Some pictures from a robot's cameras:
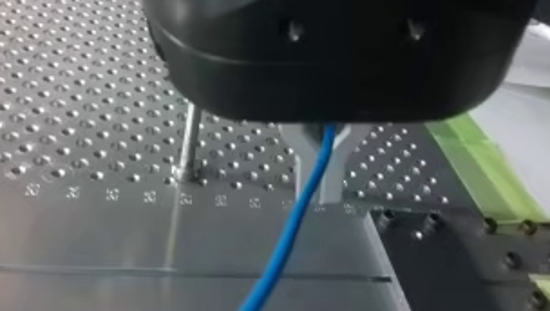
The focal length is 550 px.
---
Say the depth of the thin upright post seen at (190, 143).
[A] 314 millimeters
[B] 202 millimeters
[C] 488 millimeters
A
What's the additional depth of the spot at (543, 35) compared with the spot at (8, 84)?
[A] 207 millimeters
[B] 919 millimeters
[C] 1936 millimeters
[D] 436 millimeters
D
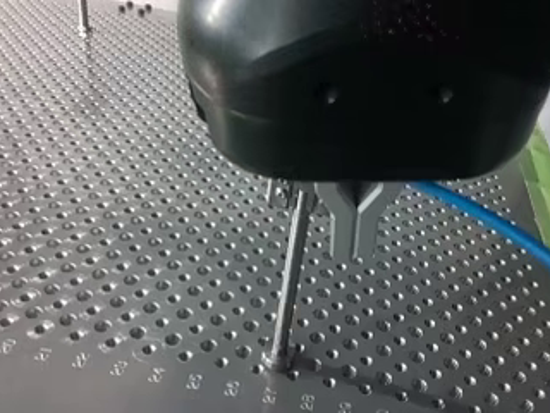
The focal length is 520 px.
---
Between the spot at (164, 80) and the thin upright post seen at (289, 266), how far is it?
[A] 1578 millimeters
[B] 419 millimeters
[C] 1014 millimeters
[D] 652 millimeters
B
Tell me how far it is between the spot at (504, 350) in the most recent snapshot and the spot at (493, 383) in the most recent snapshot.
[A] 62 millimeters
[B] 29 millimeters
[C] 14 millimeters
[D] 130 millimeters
B
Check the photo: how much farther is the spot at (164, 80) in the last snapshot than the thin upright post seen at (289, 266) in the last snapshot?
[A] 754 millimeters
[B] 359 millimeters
B
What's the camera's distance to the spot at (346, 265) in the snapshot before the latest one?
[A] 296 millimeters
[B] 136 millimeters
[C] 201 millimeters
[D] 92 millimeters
A
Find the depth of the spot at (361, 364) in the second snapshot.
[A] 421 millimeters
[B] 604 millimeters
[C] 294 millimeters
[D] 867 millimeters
C
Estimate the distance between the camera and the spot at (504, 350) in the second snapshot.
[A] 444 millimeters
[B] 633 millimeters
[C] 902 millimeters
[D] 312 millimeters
D
